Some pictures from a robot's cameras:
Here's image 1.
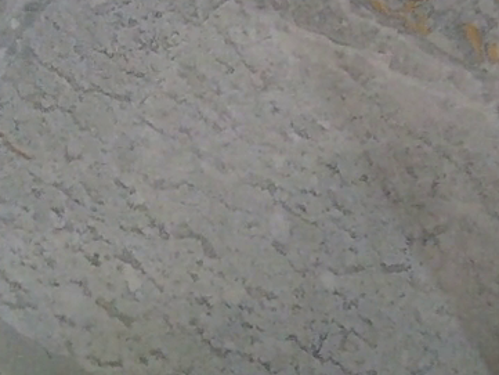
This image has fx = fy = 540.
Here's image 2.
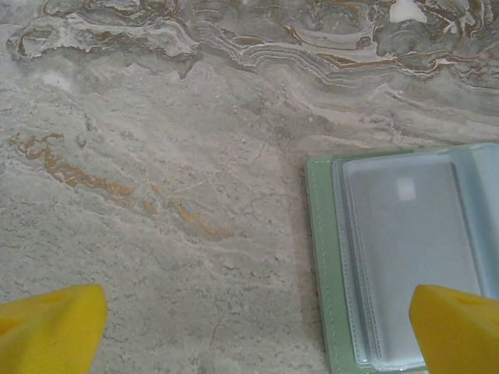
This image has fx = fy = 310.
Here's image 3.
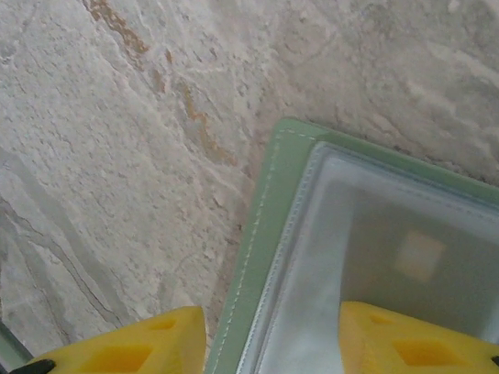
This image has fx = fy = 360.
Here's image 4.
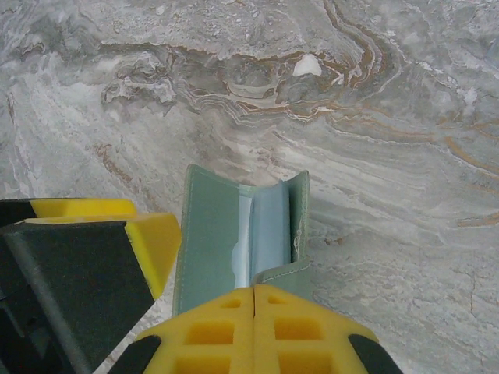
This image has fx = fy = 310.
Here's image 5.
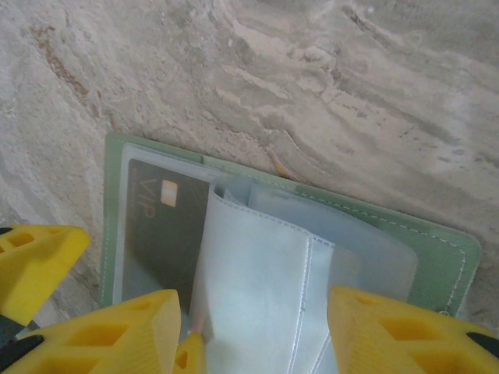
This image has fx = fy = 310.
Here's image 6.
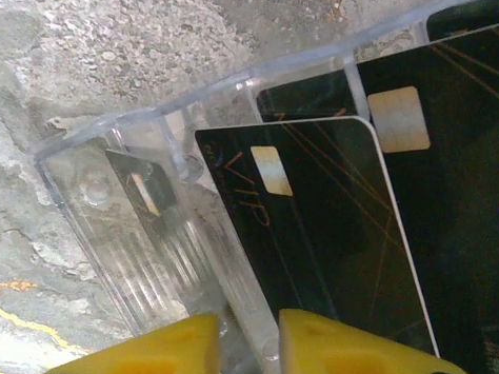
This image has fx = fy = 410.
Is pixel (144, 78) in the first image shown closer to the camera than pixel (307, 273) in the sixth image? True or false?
false
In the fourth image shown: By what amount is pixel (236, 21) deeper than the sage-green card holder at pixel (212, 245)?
approximately 0.089 m
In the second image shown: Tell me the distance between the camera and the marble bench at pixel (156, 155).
approximately 0.158 m
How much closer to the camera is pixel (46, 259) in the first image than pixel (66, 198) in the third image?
0.063 m
